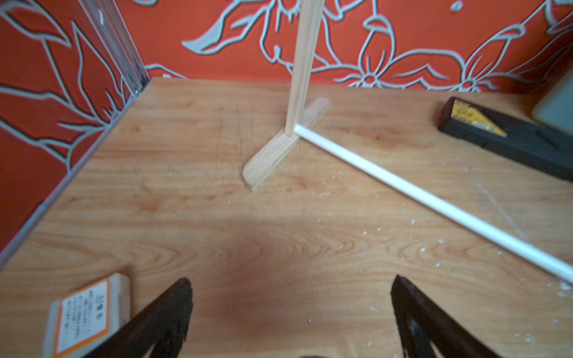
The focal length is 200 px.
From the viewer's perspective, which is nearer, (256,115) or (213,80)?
(256,115)

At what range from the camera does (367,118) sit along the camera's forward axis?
36.2 cm

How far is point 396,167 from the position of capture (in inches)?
11.65

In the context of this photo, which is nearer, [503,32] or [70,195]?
[70,195]

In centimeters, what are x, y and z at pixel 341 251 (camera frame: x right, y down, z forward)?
(5.6, 8.0, 21.7)

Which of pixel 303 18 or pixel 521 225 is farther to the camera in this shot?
pixel 521 225

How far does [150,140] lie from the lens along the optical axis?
0.300 metres

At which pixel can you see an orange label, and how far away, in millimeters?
(87, 312), 160 millimeters

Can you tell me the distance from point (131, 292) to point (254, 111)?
11.05 inches

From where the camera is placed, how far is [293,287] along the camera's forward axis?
0.194 m

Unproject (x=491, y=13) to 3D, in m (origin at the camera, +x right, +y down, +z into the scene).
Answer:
(0.374, -0.277, 0.371)

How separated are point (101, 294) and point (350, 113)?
0.390 metres

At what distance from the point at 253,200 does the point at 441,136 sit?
331 millimetres

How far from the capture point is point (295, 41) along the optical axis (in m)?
0.396

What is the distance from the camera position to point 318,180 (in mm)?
274

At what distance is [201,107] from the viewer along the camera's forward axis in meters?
0.355

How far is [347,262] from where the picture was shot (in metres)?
0.211

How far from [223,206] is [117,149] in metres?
0.185
